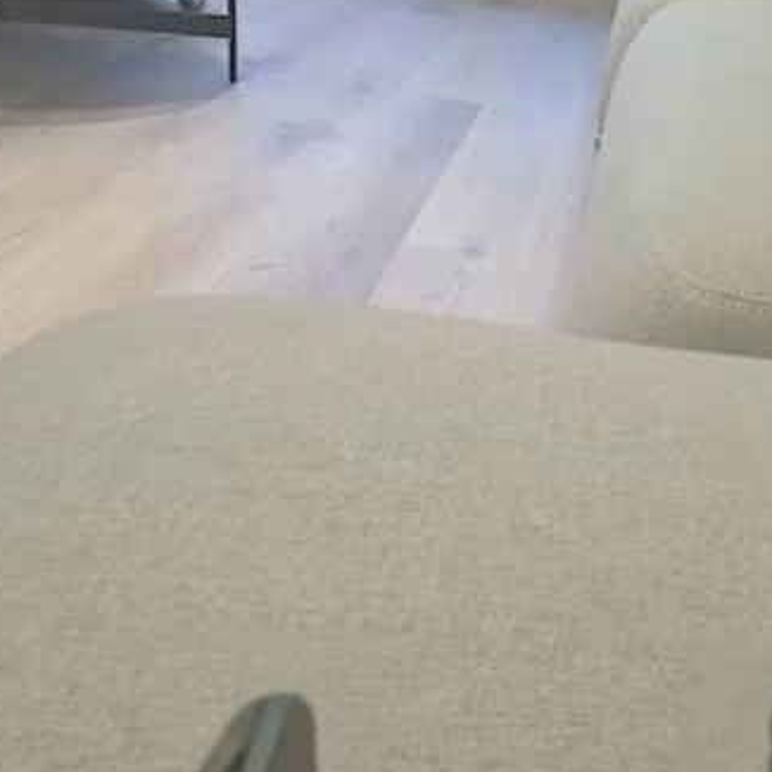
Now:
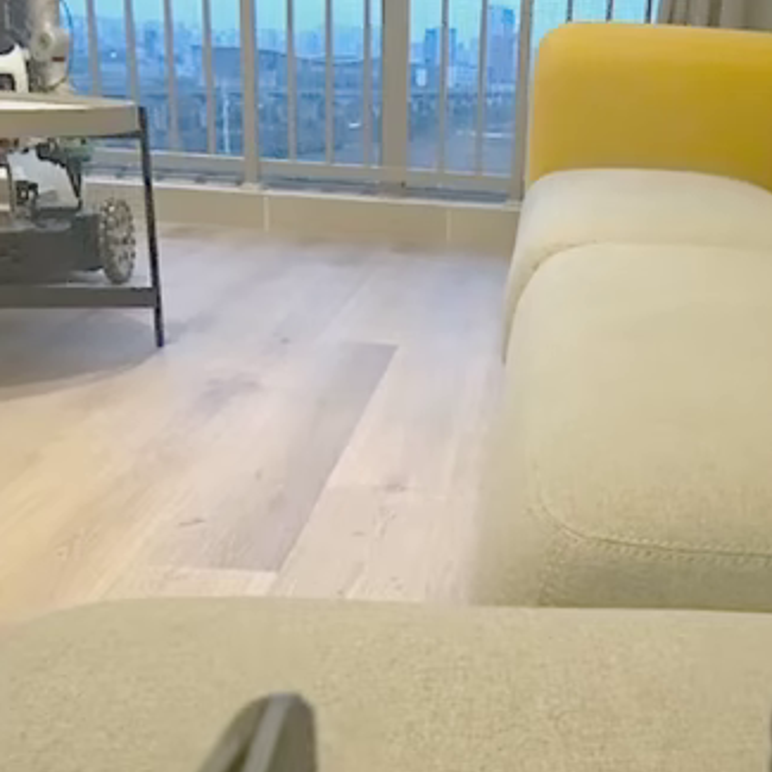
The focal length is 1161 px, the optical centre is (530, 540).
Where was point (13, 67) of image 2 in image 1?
out of view
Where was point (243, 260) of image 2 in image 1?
out of view
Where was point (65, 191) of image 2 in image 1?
out of view
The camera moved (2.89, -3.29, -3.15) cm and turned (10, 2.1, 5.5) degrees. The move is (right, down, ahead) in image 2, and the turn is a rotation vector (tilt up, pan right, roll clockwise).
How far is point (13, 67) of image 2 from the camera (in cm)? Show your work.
In image 1: out of view, so can't triangulate
Depth ≈ 257.6 cm
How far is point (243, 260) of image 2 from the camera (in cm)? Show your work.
In image 1: out of view, so can't triangulate
Depth ≈ 320.7 cm
